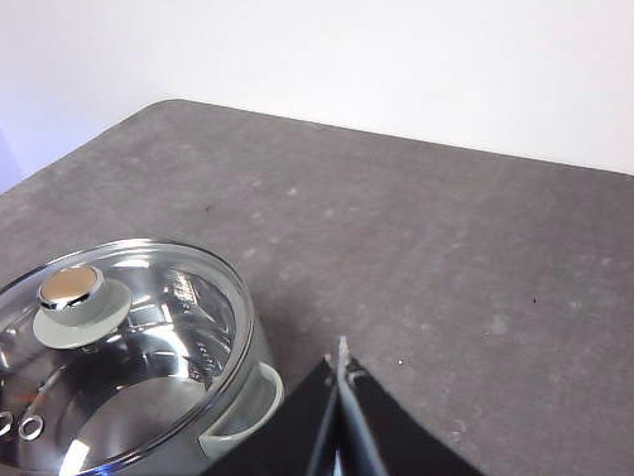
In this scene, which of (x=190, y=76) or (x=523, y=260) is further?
(x=190, y=76)

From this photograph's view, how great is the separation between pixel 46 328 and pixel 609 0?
676 millimetres

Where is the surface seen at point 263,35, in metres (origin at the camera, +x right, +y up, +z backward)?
(-0.086, 0.325, -0.936)

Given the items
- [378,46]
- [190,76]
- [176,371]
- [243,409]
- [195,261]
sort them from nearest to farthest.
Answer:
[243,409] → [195,261] → [176,371] → [378,46] → [190,76]

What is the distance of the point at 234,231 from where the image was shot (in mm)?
752

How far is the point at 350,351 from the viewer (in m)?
0.570

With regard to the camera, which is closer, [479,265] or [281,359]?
[281,359]

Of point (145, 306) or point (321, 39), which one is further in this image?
point (321, 39)

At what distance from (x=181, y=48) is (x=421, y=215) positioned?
22.55 inches

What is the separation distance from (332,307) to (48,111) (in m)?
1.040

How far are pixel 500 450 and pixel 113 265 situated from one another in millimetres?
371

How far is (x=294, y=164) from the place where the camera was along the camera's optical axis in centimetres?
87.2

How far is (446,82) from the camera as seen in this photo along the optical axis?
82.1 centimetres

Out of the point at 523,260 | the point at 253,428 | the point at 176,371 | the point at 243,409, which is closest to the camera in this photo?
the point at 253,428

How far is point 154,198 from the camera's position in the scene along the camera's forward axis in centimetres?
83.7

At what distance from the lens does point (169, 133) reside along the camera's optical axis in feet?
3.272

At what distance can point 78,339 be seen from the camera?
39.9 centimetres

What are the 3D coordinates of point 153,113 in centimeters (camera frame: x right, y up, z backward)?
(-29.9, 22.9, -107.2)

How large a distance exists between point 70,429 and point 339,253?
34.3cm

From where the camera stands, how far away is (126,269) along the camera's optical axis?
51.6cm

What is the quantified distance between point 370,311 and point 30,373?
1.064 ft

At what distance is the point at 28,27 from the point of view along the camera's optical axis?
1213 mm

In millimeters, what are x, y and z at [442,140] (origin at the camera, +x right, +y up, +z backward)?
(194, 150, -878)
